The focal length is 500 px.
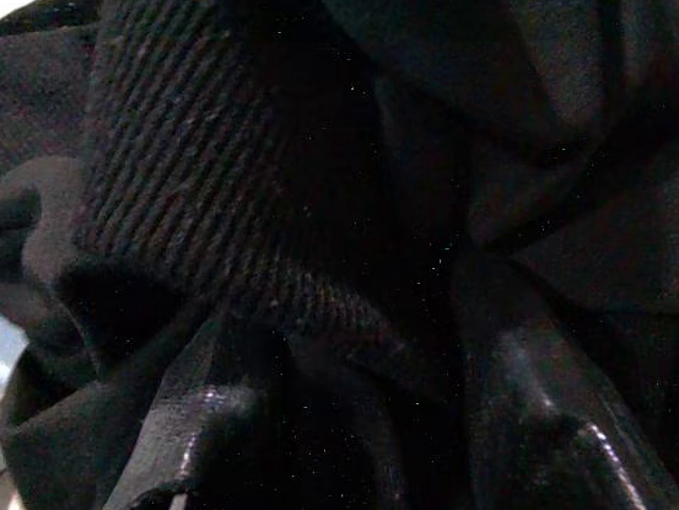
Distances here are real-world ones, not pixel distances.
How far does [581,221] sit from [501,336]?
0.115 ft

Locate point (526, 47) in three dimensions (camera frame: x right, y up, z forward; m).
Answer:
(0.025, 0.028, 0.067)

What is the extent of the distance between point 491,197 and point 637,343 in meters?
0.04

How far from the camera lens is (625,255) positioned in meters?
0.09

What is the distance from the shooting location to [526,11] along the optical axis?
6.6cm

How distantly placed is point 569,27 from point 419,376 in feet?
0.18

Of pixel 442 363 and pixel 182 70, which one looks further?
pixel 442 363

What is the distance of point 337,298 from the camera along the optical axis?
0.07m

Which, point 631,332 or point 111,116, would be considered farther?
point 631,332

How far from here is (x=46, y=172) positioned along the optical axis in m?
0.08

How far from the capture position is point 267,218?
5.8 centimetres

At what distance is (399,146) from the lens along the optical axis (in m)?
0.08

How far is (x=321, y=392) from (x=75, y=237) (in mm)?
41

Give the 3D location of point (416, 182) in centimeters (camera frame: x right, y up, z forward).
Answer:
(1.3, 1.3, 8.7)

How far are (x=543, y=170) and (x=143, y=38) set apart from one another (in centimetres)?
6.2

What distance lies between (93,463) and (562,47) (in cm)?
10.0

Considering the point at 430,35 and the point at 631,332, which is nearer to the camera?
the point at 430,35

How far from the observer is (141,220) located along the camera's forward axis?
2.15 inches

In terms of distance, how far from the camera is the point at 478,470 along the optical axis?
6.9 centimetres

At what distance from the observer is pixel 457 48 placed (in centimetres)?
6.5

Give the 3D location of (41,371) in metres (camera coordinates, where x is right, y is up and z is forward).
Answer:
(-0.059, -0.023, 0.099)
